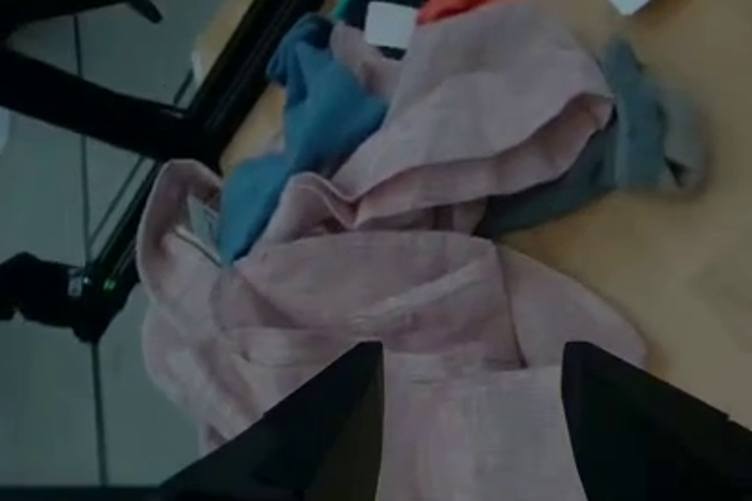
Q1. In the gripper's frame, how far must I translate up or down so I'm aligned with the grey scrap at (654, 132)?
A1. 0.8 in up

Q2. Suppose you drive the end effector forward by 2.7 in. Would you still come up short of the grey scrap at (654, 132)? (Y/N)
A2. Y

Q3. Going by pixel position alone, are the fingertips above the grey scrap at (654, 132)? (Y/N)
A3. N

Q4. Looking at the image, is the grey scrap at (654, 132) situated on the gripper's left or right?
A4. right

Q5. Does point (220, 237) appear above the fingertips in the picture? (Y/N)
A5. Y

